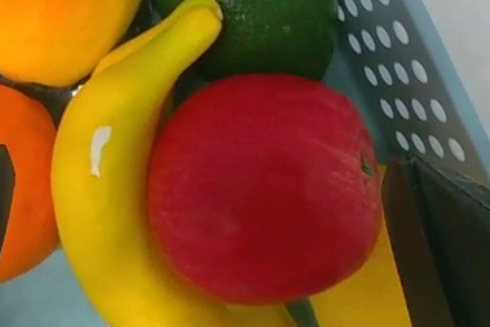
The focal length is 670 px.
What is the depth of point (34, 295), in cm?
28.3
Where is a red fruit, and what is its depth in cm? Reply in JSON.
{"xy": [264, 183], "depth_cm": 19.5}
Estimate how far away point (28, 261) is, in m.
0.231
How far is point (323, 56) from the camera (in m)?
0.252
